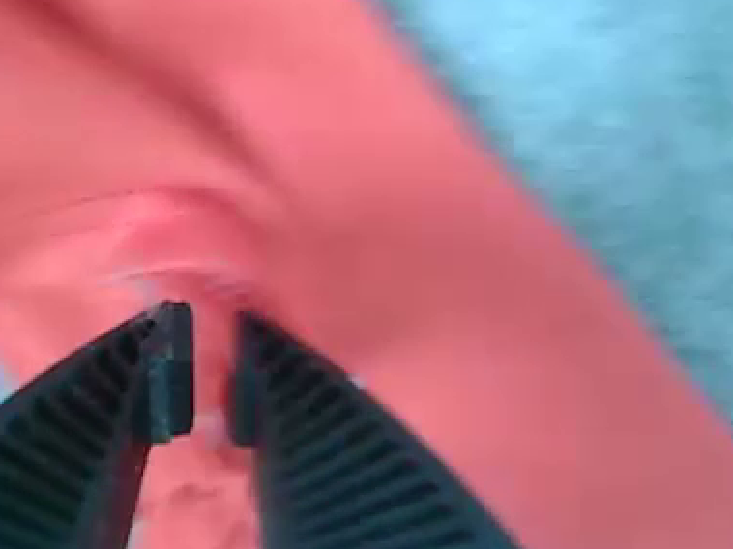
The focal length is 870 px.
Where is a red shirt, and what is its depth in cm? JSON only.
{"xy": [200, 72], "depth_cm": 15.9}
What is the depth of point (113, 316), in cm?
17.5
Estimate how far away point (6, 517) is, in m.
0.087
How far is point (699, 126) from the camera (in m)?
0.173
